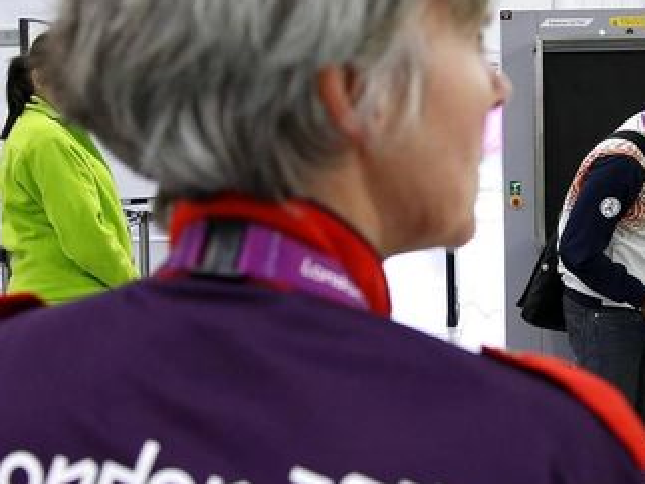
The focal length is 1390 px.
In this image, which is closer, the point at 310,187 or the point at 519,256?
the point at 310,187

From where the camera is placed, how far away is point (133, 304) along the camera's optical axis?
693 millimetres

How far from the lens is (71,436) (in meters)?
0.67

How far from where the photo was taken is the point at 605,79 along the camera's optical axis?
5.59 metres

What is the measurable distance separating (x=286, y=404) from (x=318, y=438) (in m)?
0.02

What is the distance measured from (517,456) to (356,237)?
0.49ft

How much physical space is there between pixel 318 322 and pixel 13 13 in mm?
14775

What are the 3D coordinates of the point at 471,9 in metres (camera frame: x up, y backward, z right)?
(0.12, -0.74, 0.08)

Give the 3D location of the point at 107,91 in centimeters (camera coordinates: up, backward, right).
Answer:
(8, -73, -11)

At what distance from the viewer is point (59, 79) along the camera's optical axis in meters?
0.79

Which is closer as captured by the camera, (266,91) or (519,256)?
(266,91)

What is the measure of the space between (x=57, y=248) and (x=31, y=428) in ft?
9.90

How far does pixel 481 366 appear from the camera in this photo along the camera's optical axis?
2.12 feet

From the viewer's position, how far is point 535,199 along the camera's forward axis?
5.42 m

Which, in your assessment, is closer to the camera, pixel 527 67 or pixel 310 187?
pixel 310 187

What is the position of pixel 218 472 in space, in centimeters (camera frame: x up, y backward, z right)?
(-11, -64, -5)

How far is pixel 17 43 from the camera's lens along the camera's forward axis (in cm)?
654

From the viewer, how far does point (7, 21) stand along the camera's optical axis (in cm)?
1486

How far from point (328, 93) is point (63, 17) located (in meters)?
0.17

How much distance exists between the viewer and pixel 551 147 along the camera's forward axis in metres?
5.67

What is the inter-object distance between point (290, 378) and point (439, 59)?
0.19 meters
